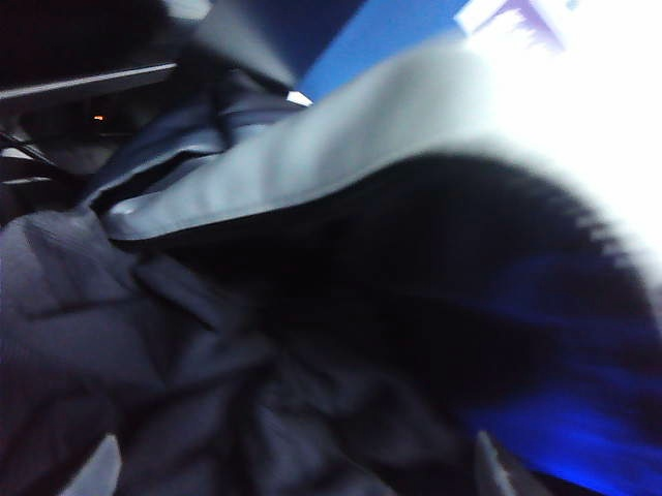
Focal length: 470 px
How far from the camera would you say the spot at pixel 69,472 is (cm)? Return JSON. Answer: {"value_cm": 8.0}
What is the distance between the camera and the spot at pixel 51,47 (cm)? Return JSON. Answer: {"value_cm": 25.3}
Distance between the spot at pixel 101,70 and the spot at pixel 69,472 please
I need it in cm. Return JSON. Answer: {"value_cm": 29.0}
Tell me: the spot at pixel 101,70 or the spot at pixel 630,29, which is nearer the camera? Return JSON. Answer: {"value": "spot at pixel 101,70"}
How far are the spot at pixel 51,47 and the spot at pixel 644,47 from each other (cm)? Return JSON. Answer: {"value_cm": 66.6}
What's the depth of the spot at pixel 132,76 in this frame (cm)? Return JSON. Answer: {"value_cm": 32.9}
